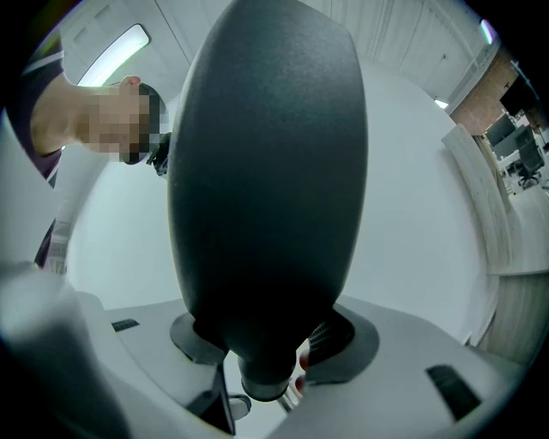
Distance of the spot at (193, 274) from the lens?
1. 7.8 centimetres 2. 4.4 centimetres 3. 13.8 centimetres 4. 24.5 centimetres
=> 2
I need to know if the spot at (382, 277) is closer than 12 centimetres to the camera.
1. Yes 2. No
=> 2
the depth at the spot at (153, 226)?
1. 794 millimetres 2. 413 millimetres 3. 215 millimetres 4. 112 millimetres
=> 2
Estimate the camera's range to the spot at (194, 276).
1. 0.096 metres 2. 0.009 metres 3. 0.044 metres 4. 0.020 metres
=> 3
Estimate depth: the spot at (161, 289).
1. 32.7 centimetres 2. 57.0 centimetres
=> 1
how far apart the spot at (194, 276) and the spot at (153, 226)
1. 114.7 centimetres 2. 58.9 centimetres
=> 2
